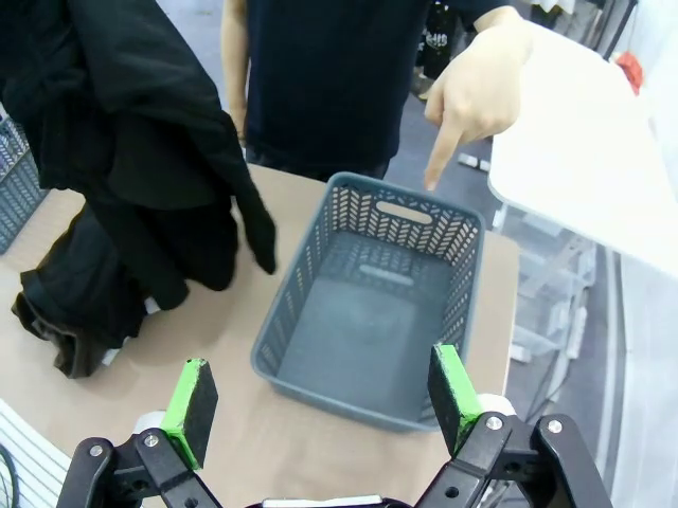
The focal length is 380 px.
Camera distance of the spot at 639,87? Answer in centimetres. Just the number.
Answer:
148.5
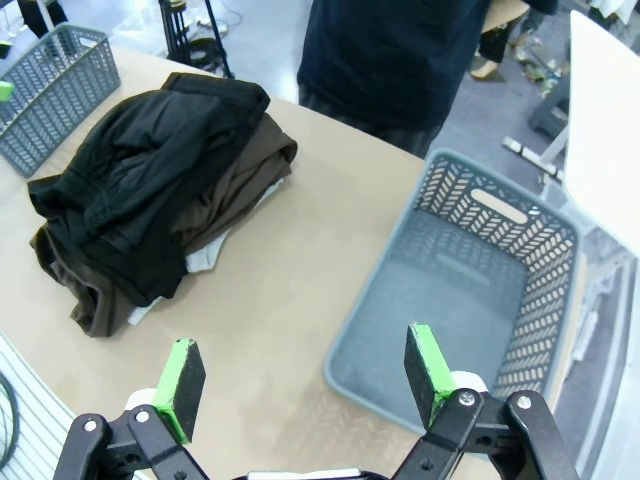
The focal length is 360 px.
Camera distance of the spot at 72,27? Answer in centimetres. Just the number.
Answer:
54.1
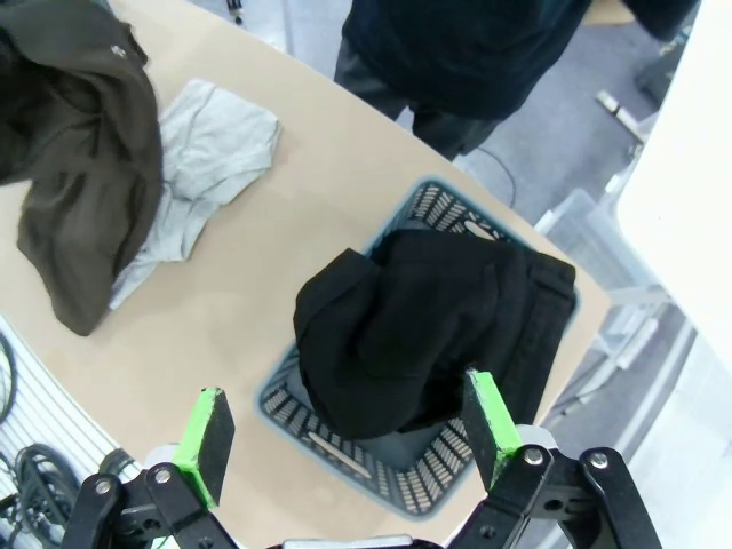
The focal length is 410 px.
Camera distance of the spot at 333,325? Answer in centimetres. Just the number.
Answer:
35.0
